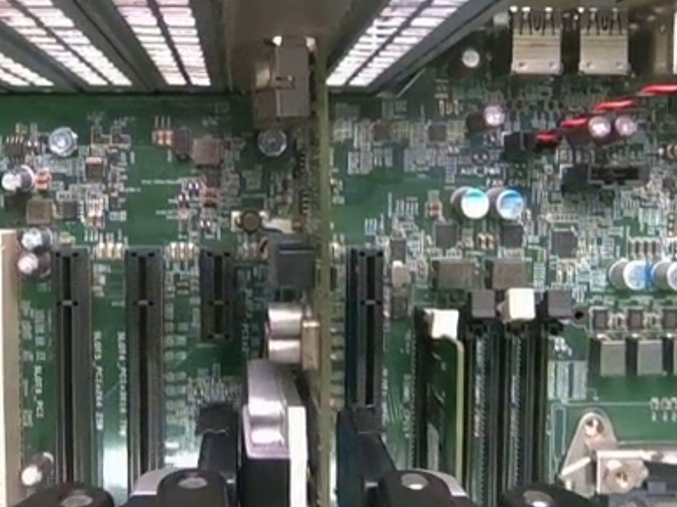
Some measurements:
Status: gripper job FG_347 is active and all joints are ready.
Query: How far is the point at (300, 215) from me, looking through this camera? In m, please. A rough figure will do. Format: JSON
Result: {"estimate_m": 0.15}
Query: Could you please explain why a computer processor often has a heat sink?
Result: A heat sink draws heat away from the processor so that it doesn't overheat.
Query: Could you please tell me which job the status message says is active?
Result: The active job is FG_347.
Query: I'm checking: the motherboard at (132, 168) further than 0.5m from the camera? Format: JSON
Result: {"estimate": false}
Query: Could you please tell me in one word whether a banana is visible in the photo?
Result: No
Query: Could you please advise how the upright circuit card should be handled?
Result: Gently, by its edges
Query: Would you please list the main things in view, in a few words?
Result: Circuit board, slots, capacitors, upright card, red wire, gripper
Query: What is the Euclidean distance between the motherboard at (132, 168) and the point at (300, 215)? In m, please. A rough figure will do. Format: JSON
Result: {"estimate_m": 0.06}
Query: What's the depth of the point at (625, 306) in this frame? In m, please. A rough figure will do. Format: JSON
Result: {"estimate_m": 0.21}
